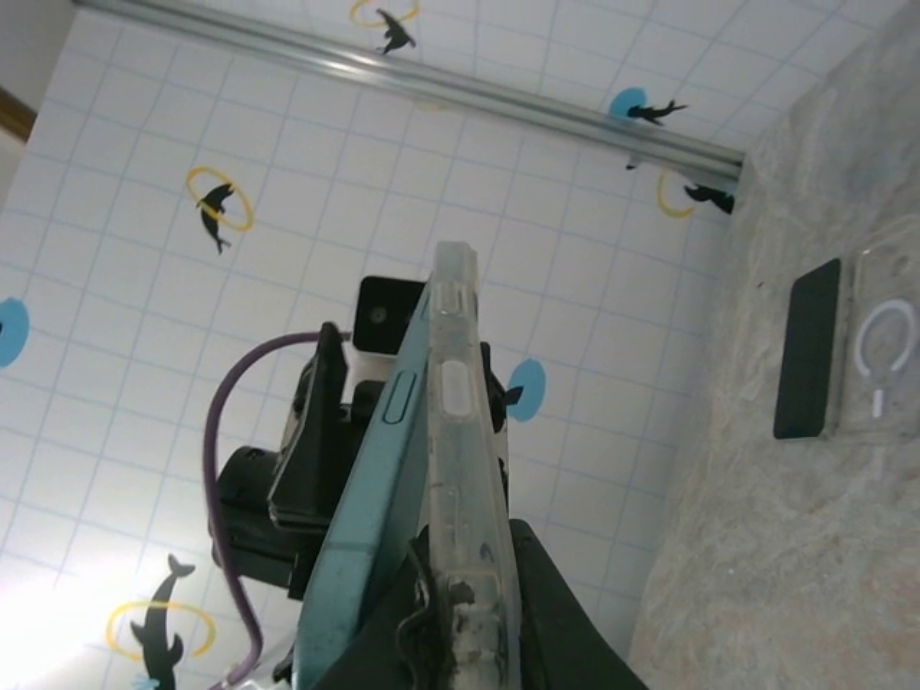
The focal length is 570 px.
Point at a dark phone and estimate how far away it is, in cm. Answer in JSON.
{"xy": [802, 394], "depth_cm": 44.3}
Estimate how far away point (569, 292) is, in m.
0.766
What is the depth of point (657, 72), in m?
0.656
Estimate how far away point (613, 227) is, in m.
0.777
